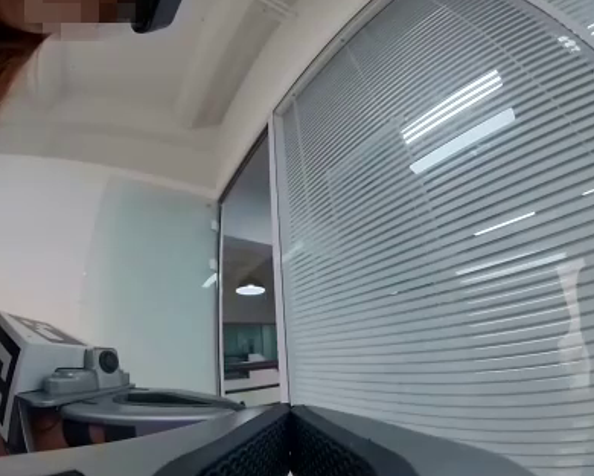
Q1. Depth to the spot at pixel <242, 208>, please.
A1. roughly 68.8 in

Q2. what is distance of the spot at pixel <413, 135> to the camera
A2. roughly 22.2 in

Q3. What is the distance between the camera and the spot at pixel <119, 289>?
A3. roughly 46.8 in

